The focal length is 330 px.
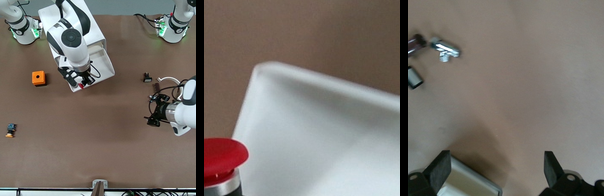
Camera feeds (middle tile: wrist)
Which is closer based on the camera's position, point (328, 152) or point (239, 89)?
point (328, 152)

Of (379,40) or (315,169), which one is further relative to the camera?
(379,40)

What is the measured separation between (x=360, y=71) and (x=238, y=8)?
0.463ft

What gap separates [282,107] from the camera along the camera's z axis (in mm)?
274

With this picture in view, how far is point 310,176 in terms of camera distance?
287 mm

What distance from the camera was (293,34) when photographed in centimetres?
34.6

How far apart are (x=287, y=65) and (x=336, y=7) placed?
0.075 meters

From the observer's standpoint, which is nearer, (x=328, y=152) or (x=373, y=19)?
(x=328, y=152)

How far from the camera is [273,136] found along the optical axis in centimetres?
27.5

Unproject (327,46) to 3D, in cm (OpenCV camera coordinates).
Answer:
(2.4, -5.2, 35.3)

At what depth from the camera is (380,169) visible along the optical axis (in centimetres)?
28.0

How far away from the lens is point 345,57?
14.10 inches

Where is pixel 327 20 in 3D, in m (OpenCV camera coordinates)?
(0.024, -0.078, 0.350)

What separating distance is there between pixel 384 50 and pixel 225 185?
26.8cm

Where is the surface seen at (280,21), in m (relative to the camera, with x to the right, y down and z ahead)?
(-0.023, -0.077, 0.342)

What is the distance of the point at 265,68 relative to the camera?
0.268 meters

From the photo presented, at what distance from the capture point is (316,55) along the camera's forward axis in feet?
1.157

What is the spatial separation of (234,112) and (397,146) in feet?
0.529

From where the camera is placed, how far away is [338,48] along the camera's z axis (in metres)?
0.355

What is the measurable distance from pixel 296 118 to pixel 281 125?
0.046ft

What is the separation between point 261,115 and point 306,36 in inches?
4.56
